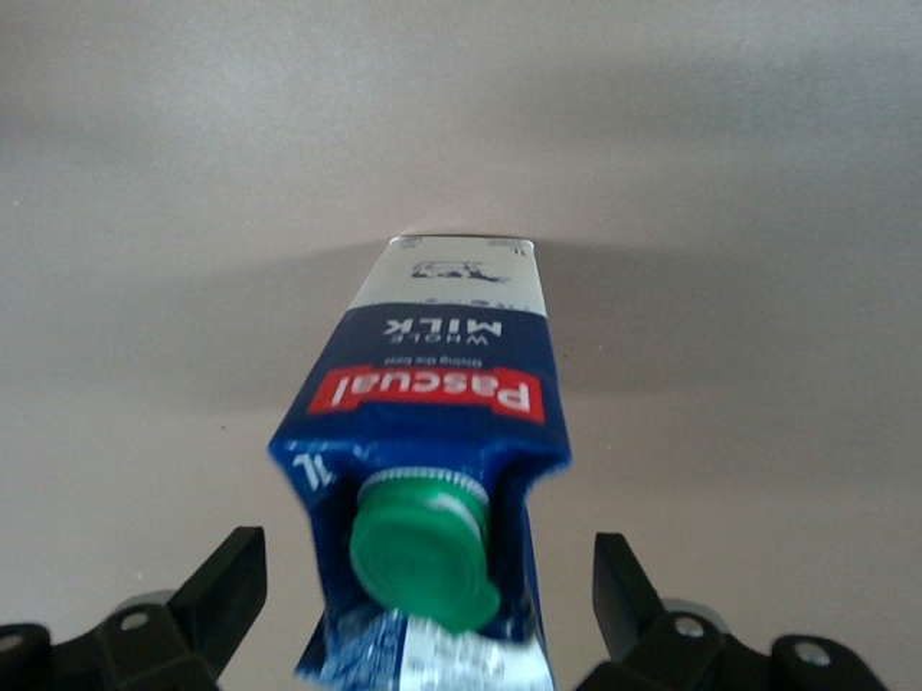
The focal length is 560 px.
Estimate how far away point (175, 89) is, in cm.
26.4
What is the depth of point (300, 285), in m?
0.304
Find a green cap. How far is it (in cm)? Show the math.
Position in the image: (418, 554)
Edges: (411, 469), (430, 617)
Size in pixels = sqrt((430 - 411)^2 + (617 - 469)^2) = 149 px
Real size: about 3.3 cm
Depth = focal length * real size / size in pixels = 560 * 3.3 / 149 = 12.4 cm
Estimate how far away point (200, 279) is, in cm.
30.4
